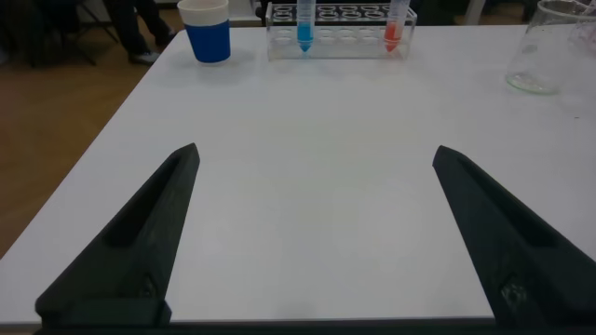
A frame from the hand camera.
[request] Estimate depth: the surface at 246,263.
A. 0.716m
B. 0.417m
C. 0.243m
D. 0.142m
[reply] C.
[request] If I'm looking through this camera, how far away is the surface at 555,23?
A. 1.293m
B. 0.564m
C. 0.854m
D. 0.372m
[reply] D.
[request] Which of the surface at 109,40 and the surface at 354,289 is at the greater distance from the camera?
A. the surface at 109,40
B. the surface at 354,289
[reply] A.
[request] Does the surface at 91,44 or the surface at 569,66 sit farther from the camera?
A. the surface at 91,44
B. the surface at 569,66
[reply] A.
